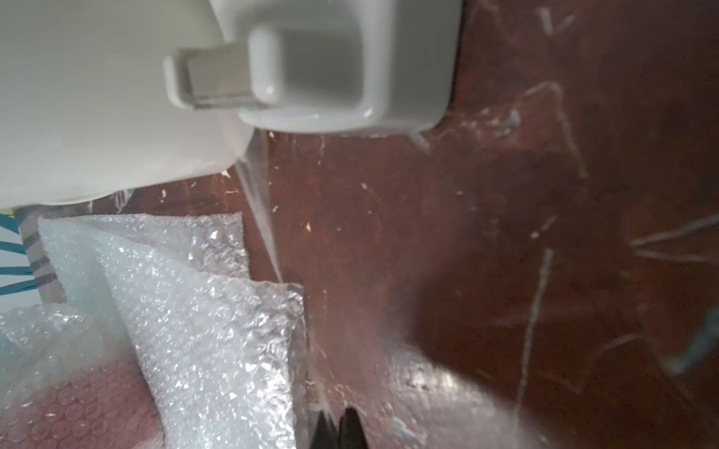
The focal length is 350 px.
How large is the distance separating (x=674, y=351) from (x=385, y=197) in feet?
0.215

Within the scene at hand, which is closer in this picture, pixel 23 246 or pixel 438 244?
pixel 438 244

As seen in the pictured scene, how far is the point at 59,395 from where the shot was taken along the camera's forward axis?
0.719 ft

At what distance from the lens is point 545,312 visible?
0.080 metres

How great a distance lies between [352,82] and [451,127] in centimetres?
3.1

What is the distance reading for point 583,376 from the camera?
0.256 ft

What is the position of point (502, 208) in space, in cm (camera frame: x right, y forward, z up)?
(3.1, 8.1, 0.3)

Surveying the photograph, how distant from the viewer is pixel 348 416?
0.089 m

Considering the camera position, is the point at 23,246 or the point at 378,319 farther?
the point at 23,246

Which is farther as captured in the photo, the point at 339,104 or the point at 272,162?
the point at 272,162

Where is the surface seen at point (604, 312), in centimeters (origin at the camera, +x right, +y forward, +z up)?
(4.8, 7.3, -1.6)

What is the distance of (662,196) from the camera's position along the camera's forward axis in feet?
0.211

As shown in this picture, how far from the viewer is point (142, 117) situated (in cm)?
8.4

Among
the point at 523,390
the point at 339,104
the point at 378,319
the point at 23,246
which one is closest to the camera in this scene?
the point at 339,104

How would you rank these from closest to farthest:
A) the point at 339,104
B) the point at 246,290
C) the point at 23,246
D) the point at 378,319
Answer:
the point at 339,104 → the point at 378,319 → the point at 246,290 → the point at 23,246

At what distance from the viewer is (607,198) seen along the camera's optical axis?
0.226ft

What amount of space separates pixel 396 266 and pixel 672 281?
5.7 centimetres

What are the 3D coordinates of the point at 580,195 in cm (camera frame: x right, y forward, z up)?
(4.3, 7.1, 0.5)

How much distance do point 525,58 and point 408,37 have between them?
2.5 centimetres

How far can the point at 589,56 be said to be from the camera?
2.59 inches

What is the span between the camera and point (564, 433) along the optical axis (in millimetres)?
83

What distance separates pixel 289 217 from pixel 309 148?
0.026 metres

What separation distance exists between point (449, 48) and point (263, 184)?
8.2cm
